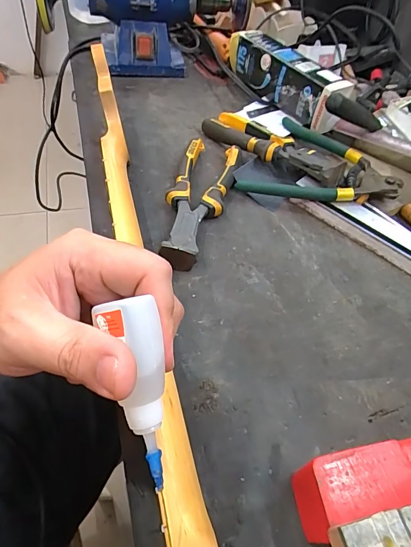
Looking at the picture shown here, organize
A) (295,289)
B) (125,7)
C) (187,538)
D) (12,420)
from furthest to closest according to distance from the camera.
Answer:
(125,7)
(12,420)
(295,289)
(187,538)

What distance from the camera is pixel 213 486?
0.249 m

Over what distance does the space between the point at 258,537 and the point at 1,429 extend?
312 mm

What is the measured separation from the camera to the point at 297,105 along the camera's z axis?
0.516m

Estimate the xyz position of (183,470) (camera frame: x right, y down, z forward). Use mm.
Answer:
(-12, 111, 204)

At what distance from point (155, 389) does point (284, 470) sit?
0.488 ft

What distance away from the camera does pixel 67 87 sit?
1975 millimetres

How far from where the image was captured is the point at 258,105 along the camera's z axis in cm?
55.8

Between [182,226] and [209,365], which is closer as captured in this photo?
[209,365]

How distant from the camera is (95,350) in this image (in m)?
0.156

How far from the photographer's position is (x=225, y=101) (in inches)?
23.22

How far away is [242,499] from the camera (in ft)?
0.806

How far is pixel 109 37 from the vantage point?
641 mm

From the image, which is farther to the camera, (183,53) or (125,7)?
(183,53)

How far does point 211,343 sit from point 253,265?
10.1 cm

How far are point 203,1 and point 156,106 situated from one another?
0.191 m

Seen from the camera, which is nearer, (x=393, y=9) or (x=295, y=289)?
(x=295, y=289)

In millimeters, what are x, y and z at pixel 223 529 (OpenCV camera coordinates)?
(12, 166, 235)

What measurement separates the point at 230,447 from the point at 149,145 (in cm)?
38.3

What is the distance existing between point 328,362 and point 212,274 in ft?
0.442

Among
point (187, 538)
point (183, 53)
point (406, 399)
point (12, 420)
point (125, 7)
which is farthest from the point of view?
point (183, 53)

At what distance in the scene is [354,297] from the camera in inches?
14.30

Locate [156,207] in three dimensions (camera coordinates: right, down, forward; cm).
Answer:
(-5.7, -7.6, 42.0)
